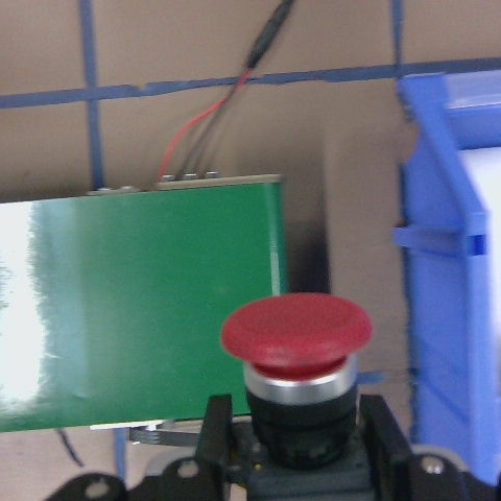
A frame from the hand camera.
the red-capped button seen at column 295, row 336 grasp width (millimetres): 40
